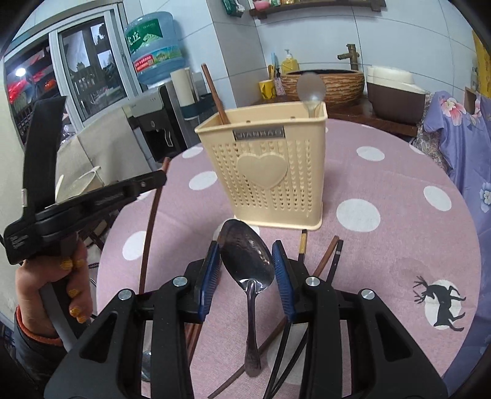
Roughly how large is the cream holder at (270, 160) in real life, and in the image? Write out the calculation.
True size ≈ 16.9 cm
Edges: (256, 225), (262, 104)
Size in the image = sqrt((262 - 256)^2 + (225 - 104)^2) = 121 px
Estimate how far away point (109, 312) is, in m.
0.049
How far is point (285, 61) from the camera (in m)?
0.840
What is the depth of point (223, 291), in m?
0.208
